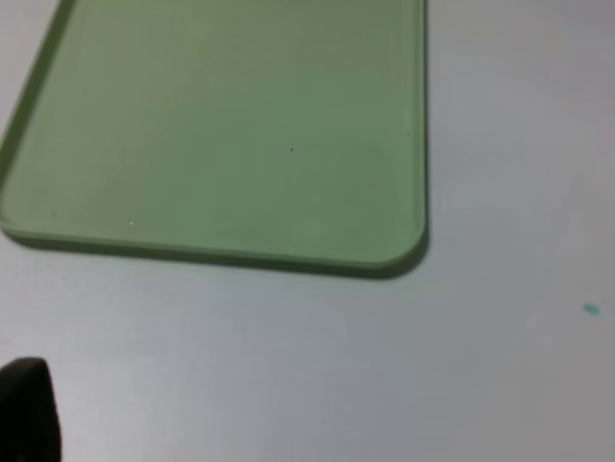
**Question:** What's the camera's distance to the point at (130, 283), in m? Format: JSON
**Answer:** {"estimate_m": 0.378}

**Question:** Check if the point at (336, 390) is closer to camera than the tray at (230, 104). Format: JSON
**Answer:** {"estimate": true}

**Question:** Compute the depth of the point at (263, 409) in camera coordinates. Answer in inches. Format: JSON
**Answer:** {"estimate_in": 13.5}

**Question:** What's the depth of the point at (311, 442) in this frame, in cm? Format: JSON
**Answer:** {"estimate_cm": 33.6}

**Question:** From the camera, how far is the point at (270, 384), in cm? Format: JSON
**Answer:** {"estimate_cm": 35.0}

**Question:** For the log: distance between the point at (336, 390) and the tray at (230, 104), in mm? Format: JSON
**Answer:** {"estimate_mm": 202}

